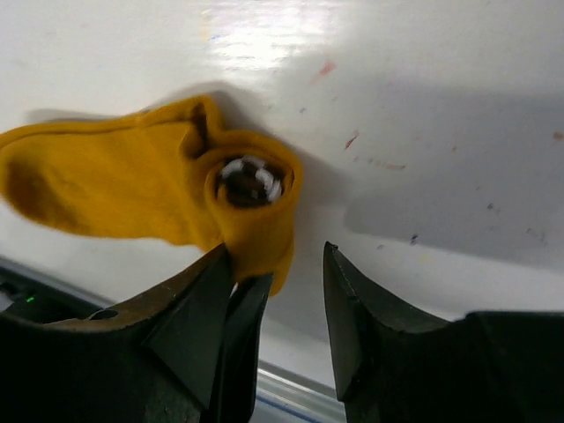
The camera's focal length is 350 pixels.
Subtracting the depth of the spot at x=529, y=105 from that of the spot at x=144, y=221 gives 4.5 inches.
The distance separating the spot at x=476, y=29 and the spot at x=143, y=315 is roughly 4.3 inches.
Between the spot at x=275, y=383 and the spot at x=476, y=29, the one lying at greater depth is the spot at x=275, y=383.
